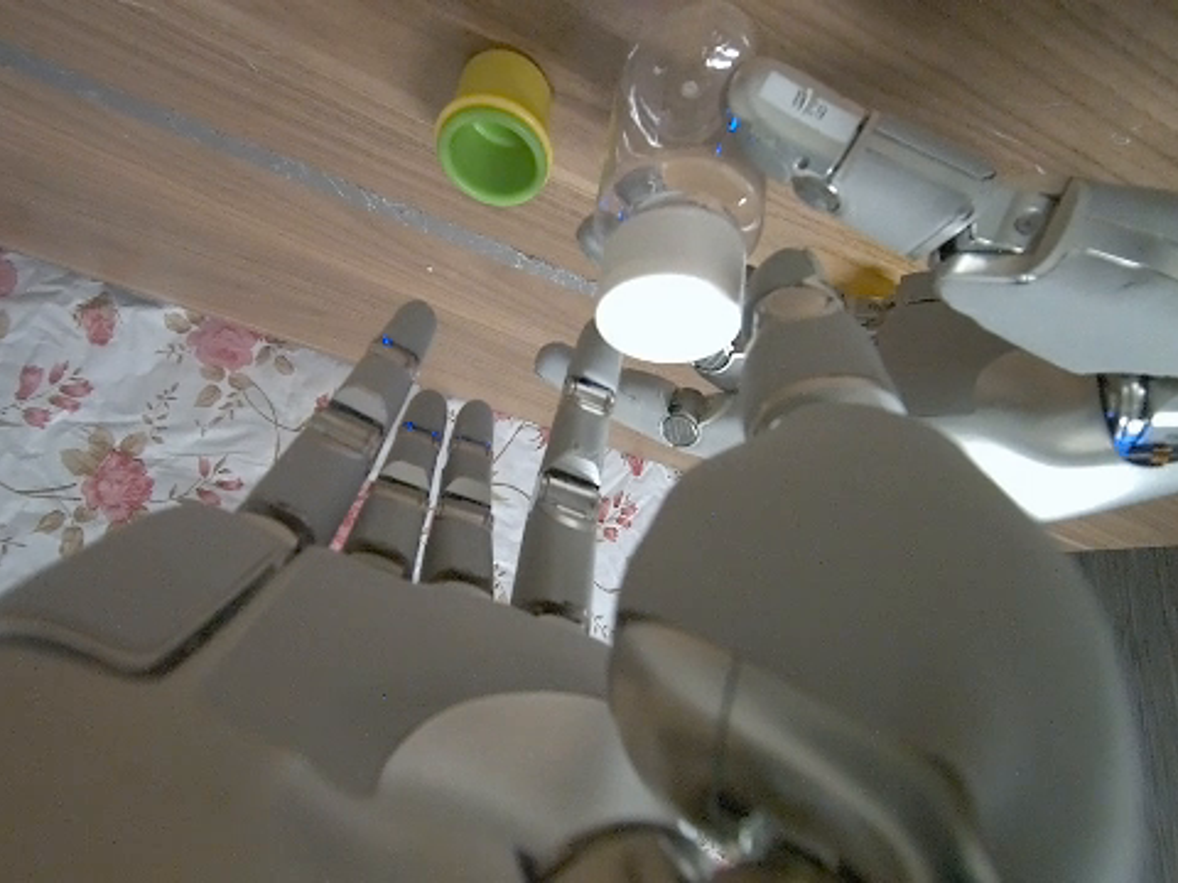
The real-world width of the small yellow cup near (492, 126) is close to 5 centimeters.
